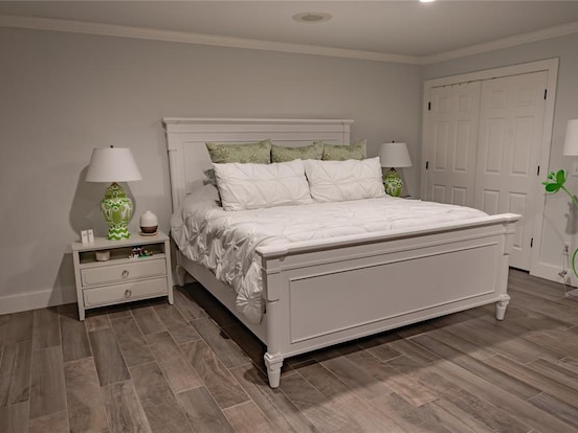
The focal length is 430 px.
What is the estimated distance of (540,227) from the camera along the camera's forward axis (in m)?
3.90

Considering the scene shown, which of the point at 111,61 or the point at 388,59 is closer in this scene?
the point at 111,61

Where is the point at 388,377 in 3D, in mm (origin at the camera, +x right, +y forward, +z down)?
(540, 2312, 867)

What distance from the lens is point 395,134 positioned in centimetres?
494

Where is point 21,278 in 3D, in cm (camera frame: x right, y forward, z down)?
(-207, 339, 48)

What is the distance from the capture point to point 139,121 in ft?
11.9

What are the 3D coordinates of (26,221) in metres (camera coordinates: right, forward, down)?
(-2.01, 3.35, 0.04)

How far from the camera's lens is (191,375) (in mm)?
2389

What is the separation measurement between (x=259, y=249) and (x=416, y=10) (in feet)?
7.18

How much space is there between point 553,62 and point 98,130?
3.86 metres

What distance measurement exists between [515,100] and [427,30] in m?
1.13

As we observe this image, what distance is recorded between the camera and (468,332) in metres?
2.83

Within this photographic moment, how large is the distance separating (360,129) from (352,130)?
0.38 ft

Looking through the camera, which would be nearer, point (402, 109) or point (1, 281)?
point (1, 281)

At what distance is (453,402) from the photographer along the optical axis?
2073mm

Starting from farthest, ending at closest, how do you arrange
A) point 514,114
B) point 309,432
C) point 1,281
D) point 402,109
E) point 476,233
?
point 402,109
point 514,114
point 1,281
point 476,233
point 309,432

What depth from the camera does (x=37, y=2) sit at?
9.32ft

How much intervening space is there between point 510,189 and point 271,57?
264 cm

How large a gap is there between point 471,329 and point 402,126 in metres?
2.78

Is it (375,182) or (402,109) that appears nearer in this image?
(375,182)

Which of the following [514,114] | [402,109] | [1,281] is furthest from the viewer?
[402,109]

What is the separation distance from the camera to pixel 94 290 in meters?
3.22

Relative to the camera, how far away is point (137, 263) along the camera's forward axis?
3.33 metres
